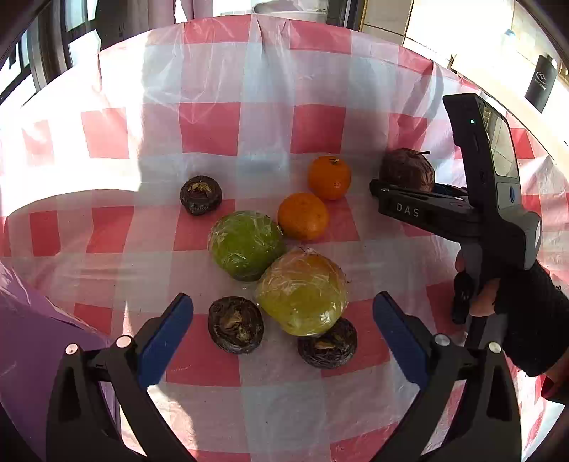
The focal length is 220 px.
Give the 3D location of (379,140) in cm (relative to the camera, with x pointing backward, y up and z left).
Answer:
(-21.3, 10.6, -10.7)

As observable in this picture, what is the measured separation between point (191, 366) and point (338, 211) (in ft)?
0.616

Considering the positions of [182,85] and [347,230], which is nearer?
[182,85]

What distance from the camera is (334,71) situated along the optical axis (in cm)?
15.7

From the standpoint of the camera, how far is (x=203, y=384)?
12.0cm

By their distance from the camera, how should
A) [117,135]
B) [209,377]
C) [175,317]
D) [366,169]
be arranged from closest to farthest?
[175,317] → [209,377] → [117,135] → [366,169]

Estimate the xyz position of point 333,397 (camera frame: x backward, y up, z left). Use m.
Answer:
(-0.121, -0.116, -0.035)

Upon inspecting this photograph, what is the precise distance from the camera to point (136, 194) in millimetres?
192

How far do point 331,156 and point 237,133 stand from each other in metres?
0.095

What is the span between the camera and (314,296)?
0.402 feet

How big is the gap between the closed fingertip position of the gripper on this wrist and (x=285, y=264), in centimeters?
1.8

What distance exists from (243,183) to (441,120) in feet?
0.827

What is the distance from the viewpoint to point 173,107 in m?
0.151

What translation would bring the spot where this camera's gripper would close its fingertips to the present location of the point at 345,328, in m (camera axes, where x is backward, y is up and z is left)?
(-0.003, -0.028, -0.042)

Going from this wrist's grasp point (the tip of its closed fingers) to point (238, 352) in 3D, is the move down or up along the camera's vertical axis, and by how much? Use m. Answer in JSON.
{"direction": "down", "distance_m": 0.040}

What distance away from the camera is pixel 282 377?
0.129 metres

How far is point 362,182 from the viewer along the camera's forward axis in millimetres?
235

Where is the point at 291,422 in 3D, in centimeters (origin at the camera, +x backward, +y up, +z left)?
(-11.0, -12.9, -0.6)

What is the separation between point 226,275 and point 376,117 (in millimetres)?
214

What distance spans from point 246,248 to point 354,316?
9.8 centimetres

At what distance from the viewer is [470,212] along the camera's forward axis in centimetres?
10.2

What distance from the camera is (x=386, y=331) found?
0.290 feet

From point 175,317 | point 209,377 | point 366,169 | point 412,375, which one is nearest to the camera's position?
point 412,375

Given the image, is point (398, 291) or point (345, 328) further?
point (398, 291)

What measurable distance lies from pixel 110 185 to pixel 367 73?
0.285m

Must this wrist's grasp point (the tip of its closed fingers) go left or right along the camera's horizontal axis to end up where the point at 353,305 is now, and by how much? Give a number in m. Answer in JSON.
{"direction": "right", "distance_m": 0.056}
